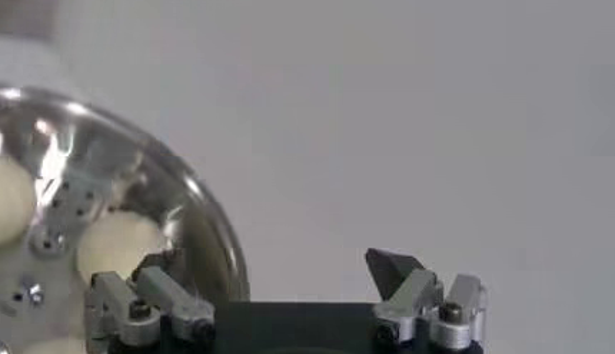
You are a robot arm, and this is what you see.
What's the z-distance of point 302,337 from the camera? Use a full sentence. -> Measured from the camera, point 302,337 is 15.4 cm away.
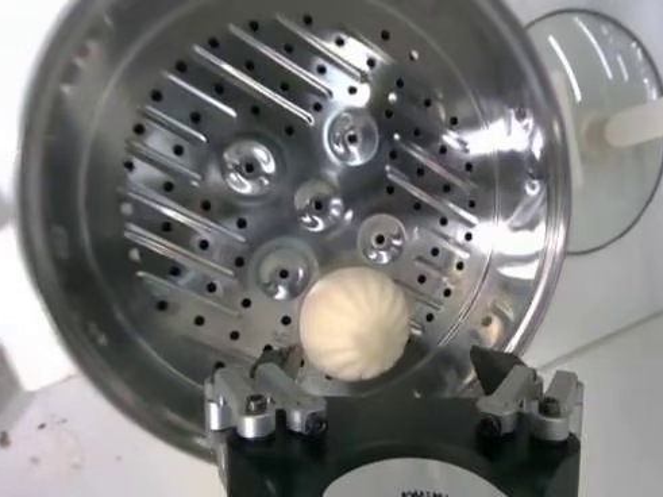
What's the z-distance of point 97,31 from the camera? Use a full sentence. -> Measured from the camera, point 97,31 is 21.2 cm away.
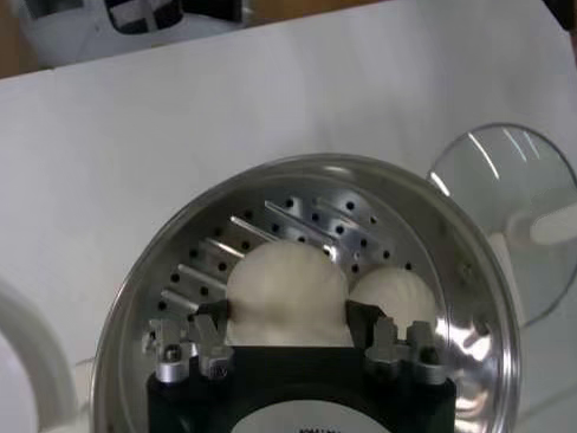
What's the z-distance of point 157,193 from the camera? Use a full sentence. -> Measured from the camera, point 157,193 is 43.0 cm away.
